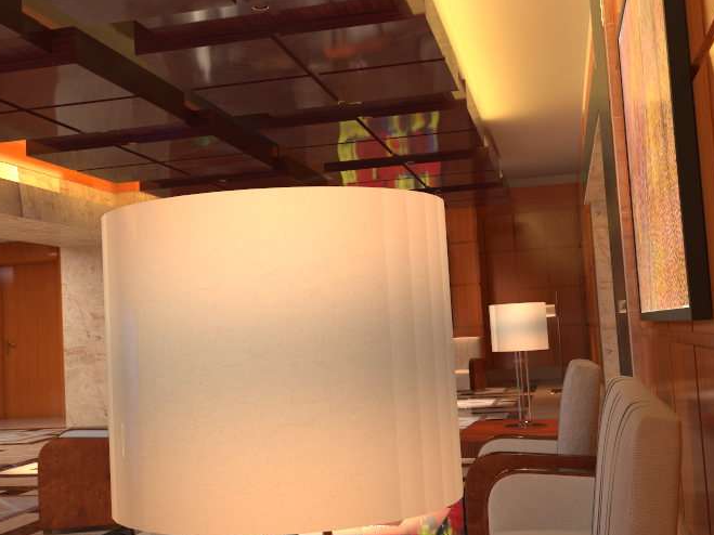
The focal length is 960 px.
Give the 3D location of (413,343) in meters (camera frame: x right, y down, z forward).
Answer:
(0.05, 0.07, 0.83)

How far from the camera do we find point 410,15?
661 cm

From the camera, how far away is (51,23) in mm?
8774

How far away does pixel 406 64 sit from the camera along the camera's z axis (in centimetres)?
774

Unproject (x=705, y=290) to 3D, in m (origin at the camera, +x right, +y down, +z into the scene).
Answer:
(1.02, 0.07, 2.85)

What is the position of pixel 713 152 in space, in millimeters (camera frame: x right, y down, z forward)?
(962, -312, 2618)

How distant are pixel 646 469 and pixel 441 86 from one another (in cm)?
672

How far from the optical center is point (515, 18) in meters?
9.58

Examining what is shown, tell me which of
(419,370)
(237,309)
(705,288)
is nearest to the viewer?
(237,309)

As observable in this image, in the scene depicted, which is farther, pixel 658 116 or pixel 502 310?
pixel 502 310

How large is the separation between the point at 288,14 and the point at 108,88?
2.03m

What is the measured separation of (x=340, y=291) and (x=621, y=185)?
5.44 m

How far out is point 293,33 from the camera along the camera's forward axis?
22.2 feet

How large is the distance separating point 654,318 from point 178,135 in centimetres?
695

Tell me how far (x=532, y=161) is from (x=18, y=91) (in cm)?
1204

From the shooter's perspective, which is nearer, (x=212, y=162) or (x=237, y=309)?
(x=237, y=309)

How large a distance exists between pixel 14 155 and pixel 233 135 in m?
3.16

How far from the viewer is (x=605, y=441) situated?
9.60ft

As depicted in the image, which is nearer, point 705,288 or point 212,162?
point 705,288

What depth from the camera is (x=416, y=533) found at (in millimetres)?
5478

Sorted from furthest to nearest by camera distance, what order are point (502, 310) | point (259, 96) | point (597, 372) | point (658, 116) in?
point (259, 96) → point (502, 310) → point (597, 372) → point (658, 116)

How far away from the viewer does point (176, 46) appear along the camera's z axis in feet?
22.8

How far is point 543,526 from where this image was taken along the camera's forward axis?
3.66 m
